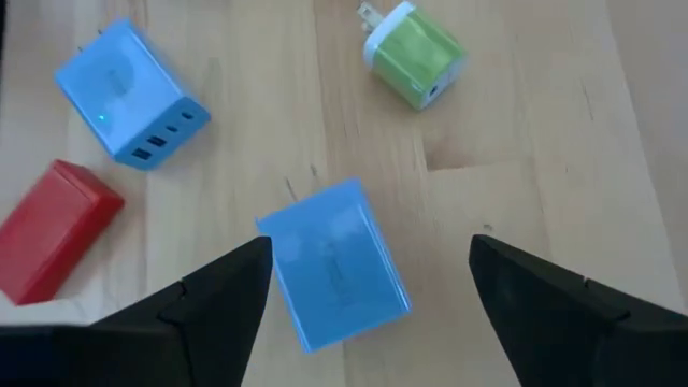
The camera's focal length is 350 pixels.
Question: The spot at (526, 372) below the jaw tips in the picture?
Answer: Yes.

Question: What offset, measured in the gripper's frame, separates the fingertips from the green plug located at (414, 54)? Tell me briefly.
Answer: Shift 19 millimeters right, 59 millimeters up and 58 millimeters forward.

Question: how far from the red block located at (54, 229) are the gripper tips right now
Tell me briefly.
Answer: About 158 millimeters.

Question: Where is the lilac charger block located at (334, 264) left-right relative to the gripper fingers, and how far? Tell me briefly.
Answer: My estimate is 14 millimeters left.

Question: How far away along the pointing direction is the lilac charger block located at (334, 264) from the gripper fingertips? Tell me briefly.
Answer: 19 millimeters.

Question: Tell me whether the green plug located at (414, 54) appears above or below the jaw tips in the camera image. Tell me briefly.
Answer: The green plug located at (414, 54) appears above the jaw tips in the camera image.

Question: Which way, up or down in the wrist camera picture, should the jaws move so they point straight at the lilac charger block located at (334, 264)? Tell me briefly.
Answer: Down.

